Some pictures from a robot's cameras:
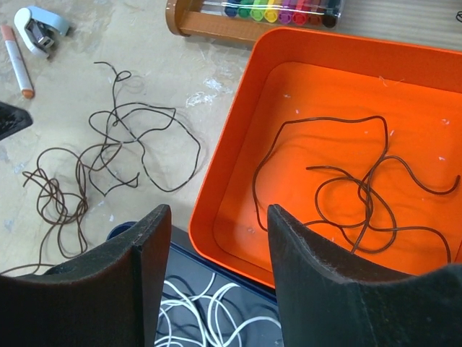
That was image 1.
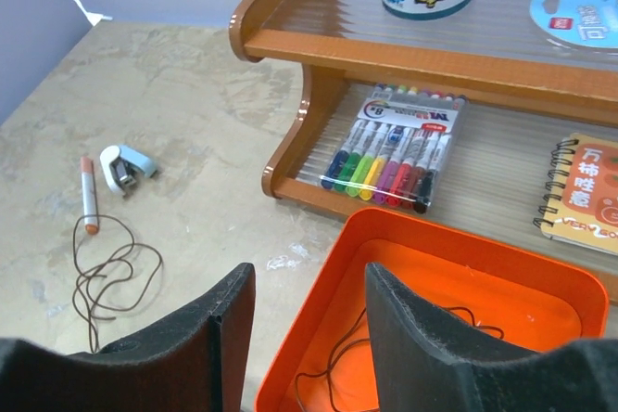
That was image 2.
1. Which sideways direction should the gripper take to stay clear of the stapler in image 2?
right
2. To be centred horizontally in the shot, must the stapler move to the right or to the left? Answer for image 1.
right
